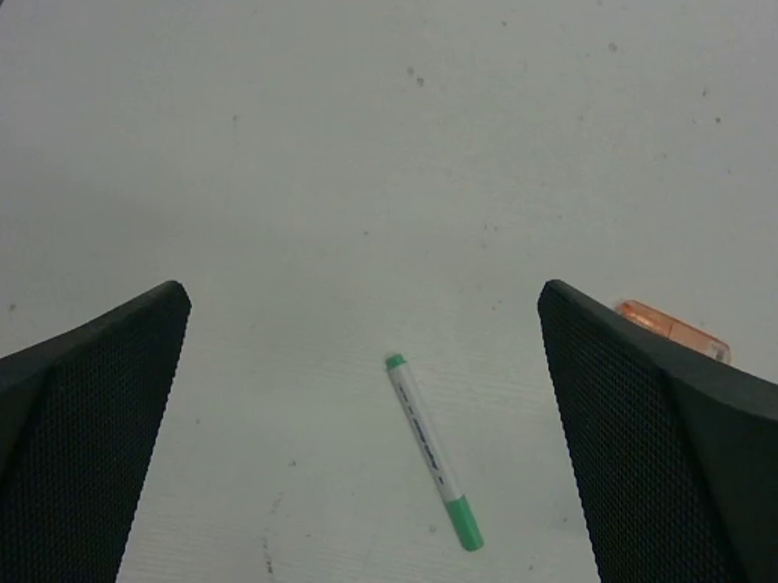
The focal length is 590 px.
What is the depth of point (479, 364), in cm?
39.0
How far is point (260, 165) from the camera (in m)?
0.408
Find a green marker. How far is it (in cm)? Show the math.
Location: (461, 515)
Edge pixels: (391, 355), (476, 549)
Span in pixels = sqrt((476 - 391)^2 + (549 - 355)^2) = 212 px
Actual span: about 12.4 cm
Depth = focal length * actual span / span in pixels = 590 * 12.4 / 212 = 34.5 cm
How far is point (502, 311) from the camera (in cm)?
40.5
